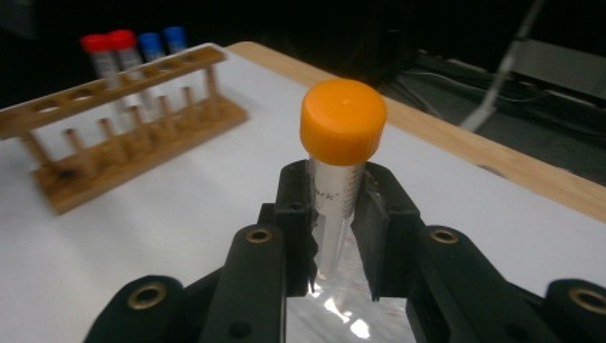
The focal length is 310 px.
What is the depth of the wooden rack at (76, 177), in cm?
35.1
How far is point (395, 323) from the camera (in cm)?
23.0
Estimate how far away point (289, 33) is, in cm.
161.3
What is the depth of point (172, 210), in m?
0.31
